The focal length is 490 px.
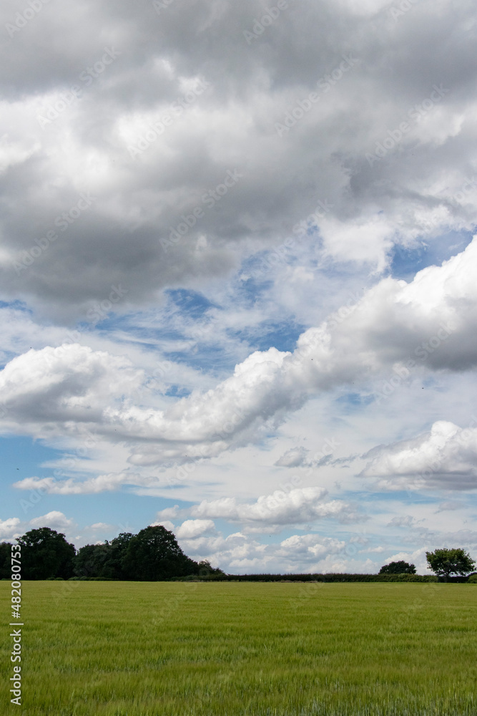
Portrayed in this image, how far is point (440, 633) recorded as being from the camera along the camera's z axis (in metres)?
17.3

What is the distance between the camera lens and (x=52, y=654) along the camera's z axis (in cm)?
1141

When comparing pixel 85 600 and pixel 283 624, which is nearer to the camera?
pixel 283 624

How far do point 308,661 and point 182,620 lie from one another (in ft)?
30.2

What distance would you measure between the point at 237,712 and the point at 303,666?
3.92 metres

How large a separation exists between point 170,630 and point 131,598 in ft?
64.4

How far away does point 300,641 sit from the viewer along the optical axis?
1373 centimetres

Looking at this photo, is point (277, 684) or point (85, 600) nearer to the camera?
point (277, 684)

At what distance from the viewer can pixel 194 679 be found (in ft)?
30.0

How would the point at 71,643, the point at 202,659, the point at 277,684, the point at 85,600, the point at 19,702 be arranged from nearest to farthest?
1. the point at 19,702
2. the point at 277,684
3. the point at 202,659
4. the point at 71,643
5. the point at 85,600

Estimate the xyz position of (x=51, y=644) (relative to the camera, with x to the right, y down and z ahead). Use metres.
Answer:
(-5.04, 7.71, 13.12)

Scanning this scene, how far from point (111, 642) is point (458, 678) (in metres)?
8.74

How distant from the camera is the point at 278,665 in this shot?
10.6 metres

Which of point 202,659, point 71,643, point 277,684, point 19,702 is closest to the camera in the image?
point 19,702

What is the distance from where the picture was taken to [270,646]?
13.3 meters

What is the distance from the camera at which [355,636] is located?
15.6 meters

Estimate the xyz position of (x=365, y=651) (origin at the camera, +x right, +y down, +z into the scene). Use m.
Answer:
(3.33, 7.65, 12.73)

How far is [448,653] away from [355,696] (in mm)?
6562

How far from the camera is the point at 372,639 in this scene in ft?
49.8

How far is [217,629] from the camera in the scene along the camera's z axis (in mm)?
16344

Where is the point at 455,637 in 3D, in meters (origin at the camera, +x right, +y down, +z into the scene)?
(7.17, 9.24, 16.12)

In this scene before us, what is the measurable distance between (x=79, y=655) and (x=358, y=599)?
28.9 metres

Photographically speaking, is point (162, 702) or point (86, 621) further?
point (86, 621)
